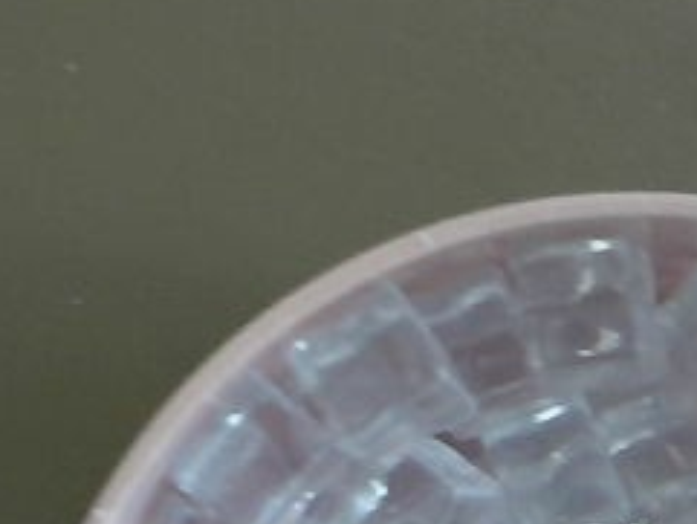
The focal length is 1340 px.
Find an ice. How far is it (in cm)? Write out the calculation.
Location: (371, 369)
Edge pixels: (326, 419), (434, 342)
Apparent size = √((434 − 326)² + (419 − 342)²) = 133 px
Real size ≈ 2.4 cm
Depth = focal length × real size ÷ apparent size = 1340 × 2.4 ÷ 133 = 24.2 cm
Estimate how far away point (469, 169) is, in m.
0.307
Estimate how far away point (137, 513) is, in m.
0.226
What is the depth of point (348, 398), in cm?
24.0
